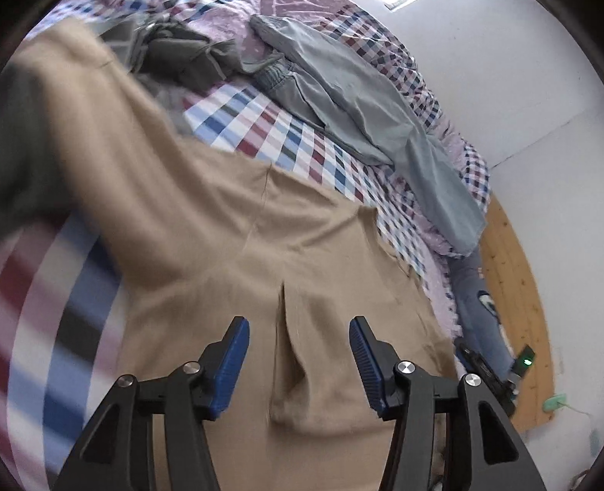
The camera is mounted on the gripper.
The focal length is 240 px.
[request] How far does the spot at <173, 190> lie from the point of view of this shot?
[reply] around 4.9 inches
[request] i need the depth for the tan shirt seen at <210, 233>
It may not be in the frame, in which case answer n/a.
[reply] around 5.6 inches
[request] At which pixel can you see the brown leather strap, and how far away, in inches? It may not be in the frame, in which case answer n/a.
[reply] n/a
